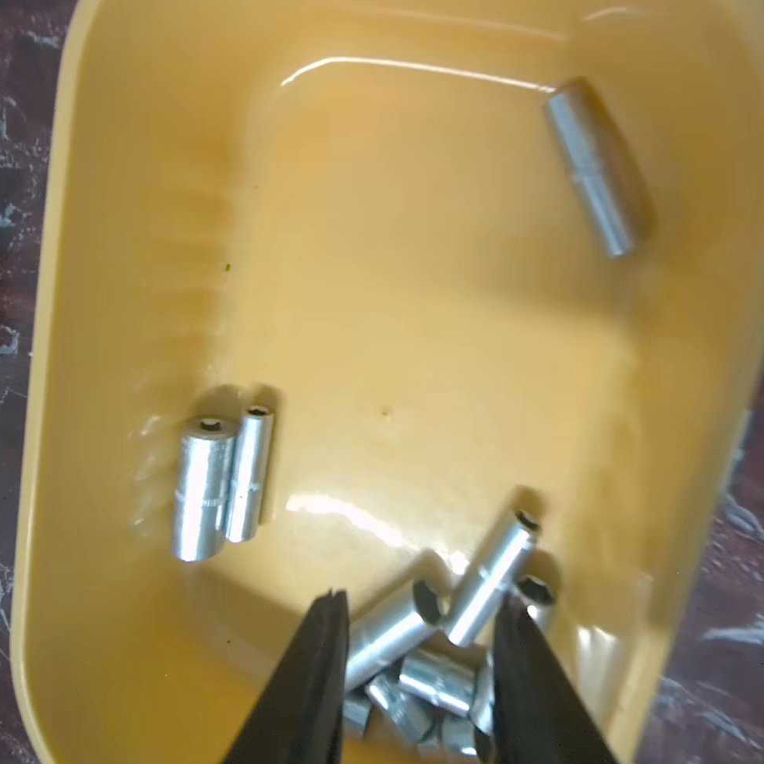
The end effector reaches the lone socket at (596, 175) with its fingertips after moving 5.0 centimeters right, 5.7 centimeters up and 8.8 centimeters forward.
